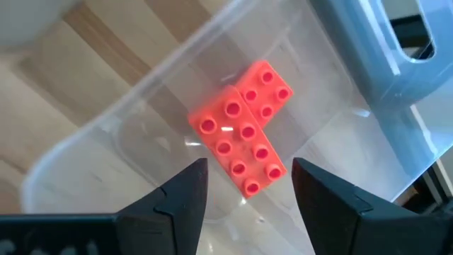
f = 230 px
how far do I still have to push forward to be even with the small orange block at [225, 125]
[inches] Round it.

1 inch

